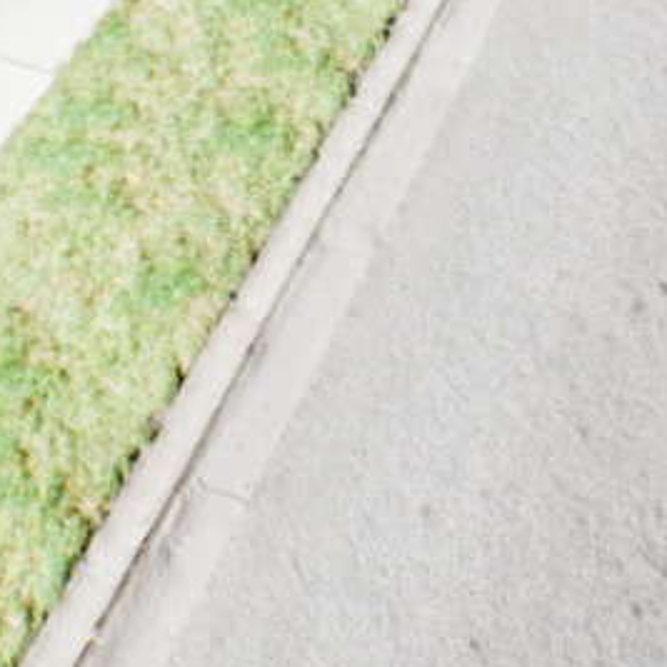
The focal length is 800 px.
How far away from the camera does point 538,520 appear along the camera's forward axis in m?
3.48

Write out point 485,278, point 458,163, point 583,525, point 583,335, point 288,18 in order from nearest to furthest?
point 583,525
point 583,335
point 485,278
point 458,163
point 288,18

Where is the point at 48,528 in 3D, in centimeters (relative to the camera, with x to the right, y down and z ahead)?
(-124, 82, 395)

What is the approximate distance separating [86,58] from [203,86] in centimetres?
91

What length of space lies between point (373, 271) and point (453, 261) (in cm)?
42

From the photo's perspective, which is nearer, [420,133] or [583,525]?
[583,525]

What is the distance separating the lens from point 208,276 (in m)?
4.24

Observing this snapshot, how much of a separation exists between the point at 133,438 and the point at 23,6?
10.9 ft

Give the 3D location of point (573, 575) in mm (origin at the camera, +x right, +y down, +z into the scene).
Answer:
(989, 961, 3365)

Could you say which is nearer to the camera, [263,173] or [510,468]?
[510,468]

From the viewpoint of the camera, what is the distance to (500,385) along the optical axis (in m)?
3.73

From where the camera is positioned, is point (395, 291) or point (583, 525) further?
point (395, 291)

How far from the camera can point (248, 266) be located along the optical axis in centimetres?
420

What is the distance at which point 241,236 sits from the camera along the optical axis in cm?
428

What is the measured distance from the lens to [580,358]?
3671 mm

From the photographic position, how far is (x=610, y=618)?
3272mm

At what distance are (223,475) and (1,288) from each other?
5.49ft

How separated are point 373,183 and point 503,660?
236cm

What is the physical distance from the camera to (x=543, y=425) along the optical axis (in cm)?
361

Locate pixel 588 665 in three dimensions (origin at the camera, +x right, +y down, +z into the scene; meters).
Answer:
(1.00, 1.25, 3.24)

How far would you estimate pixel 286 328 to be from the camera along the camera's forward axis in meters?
4.15

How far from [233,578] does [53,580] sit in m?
0.77

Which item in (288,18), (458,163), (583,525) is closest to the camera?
(583,525)
